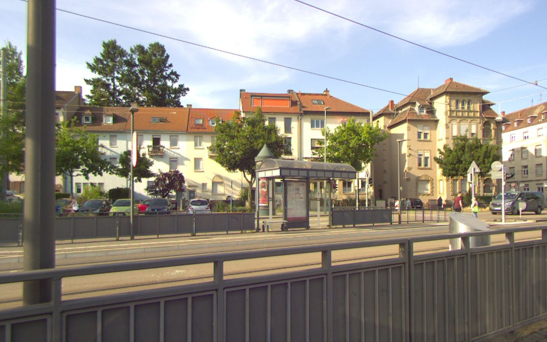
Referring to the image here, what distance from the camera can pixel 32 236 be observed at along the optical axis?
10.9 m

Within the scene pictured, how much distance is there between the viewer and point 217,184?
48278mm

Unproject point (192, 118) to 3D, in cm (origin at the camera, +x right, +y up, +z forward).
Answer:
(-1136, 708, 4974)

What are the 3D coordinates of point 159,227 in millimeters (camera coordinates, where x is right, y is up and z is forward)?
(-4297, -2063, 13129)

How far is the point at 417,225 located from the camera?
16982 millimetres

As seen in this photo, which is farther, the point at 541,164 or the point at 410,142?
the point at 541,164

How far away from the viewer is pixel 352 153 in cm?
4023

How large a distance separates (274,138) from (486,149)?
24247 millimetres

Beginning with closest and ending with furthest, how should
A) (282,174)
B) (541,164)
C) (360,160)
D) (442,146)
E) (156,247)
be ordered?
(156,247) < (282,174) < (442,146) < (360,160) < (541,164)

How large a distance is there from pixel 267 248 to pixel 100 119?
146 feet

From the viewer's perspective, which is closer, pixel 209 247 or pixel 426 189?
pixel 209 247

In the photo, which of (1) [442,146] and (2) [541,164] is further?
(2) [541,164]

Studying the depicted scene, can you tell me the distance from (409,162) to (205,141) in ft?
96.4

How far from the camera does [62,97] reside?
4690 cm

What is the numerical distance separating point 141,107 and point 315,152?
26.6m

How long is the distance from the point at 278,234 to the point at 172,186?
1227 inches

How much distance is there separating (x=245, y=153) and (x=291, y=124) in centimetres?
1419

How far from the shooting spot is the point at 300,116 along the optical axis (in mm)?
50399

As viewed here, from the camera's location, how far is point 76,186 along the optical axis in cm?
4560

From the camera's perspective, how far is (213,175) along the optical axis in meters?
48.1

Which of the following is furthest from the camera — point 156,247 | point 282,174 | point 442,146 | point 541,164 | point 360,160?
point 541,164

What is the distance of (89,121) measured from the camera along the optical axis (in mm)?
46567

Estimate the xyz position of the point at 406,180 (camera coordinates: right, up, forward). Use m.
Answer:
(19.17, -1.37, 52.39)
